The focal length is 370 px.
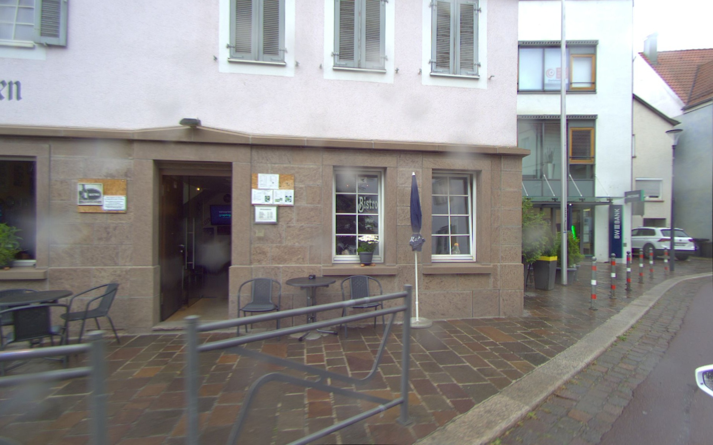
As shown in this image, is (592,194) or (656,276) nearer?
(656,276)

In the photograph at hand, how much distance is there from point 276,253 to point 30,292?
318cm

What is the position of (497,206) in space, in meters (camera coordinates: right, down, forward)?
(2.24, -0.29, 5.91)

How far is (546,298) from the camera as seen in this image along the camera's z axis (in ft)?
27.3

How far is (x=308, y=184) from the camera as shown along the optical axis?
5441 millimetres

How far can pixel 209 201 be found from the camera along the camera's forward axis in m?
12.7

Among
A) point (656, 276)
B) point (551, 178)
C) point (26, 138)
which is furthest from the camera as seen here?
point (551, 178)

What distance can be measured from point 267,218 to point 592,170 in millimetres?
15843

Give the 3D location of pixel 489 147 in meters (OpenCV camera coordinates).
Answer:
(2.06, -1.18, 5.77)

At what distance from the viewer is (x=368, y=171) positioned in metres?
5.95

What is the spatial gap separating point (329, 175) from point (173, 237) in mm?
2969

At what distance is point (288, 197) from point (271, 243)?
69 cm

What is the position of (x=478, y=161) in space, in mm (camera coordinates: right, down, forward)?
(1919, -985, 5882)

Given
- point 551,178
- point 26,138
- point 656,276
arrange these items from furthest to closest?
1. point 551,178
2. point 656,276
3. point 26,138

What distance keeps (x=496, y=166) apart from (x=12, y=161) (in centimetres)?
705

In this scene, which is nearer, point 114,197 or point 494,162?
point 114,197

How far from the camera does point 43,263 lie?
4.93 meters

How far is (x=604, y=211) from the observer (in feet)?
52.3

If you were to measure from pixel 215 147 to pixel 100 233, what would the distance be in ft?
6.32

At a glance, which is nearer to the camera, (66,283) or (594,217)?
(66,283)

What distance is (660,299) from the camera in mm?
7546

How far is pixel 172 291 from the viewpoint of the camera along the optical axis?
5.97m

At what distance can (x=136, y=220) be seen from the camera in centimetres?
509
